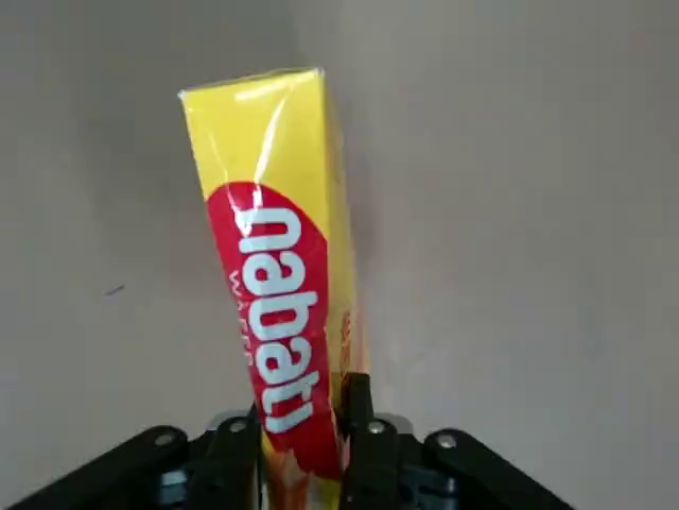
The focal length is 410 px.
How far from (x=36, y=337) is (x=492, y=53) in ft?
0.90

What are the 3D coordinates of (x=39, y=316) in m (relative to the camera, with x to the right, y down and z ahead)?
(-0.160, 0.029, 0.216)

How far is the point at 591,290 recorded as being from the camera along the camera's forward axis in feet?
0.73

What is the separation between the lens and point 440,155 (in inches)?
8.10

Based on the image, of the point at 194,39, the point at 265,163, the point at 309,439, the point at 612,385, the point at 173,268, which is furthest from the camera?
the point at 612,385

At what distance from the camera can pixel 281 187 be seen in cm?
8.5

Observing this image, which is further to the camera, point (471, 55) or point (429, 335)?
point (429, 335)

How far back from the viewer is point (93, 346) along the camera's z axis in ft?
0.72

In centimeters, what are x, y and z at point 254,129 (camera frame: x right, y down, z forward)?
(-1.7, -2.6, 8.1)

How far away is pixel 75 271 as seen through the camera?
0.694 ft

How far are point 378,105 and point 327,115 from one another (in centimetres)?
12.3

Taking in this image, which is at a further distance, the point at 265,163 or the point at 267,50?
the point at 267,50

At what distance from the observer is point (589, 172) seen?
21.0 cm

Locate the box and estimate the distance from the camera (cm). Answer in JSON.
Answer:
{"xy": [274, 266], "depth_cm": 8.9}

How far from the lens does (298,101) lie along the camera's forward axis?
0.268 ft

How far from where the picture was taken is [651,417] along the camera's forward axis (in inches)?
9.52

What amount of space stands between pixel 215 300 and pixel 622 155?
0.731 feet

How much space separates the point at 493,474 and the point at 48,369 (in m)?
0.23
